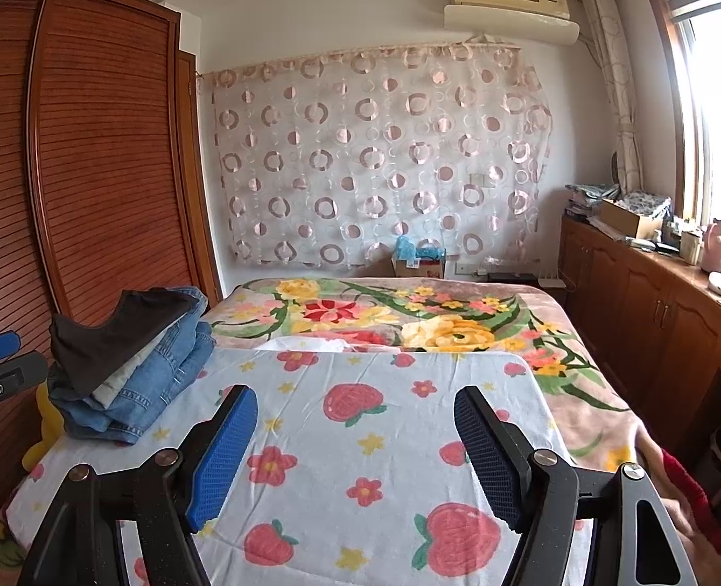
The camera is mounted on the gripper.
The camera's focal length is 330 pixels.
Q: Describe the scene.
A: A bedroom is seen from behind two black gripper jaws, with a bed covered by a colourful flowered blanket and a white sheet printed with red fruit and flowers. A pile of clothes, including blue denim, sits on the left near a reddish-brown slatted wardrobe. A patterned curtain hangs on the far wall, and a wooden cabinet with assorted items on top runs beneath a window on the right.
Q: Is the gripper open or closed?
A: It is open.
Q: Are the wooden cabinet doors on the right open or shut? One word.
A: Shut
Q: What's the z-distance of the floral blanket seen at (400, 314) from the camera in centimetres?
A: Around 123 cm.
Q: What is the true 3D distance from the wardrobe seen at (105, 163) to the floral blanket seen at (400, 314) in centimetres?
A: Around 118 cm.
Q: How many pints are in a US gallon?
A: There are 8 pints in a US gallon.
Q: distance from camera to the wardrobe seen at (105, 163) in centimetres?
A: Around 80 cm.
